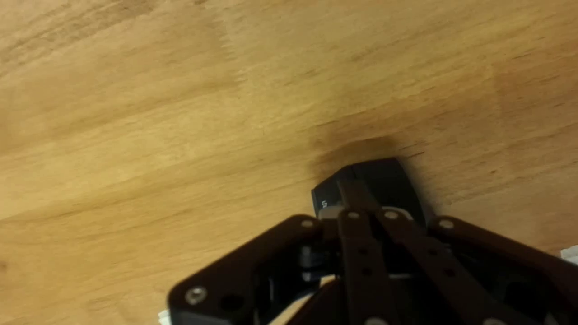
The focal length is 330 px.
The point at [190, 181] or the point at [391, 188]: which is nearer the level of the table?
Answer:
The point at [190, 181].
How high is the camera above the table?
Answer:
18.8cm.
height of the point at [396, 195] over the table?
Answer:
2.7cm.
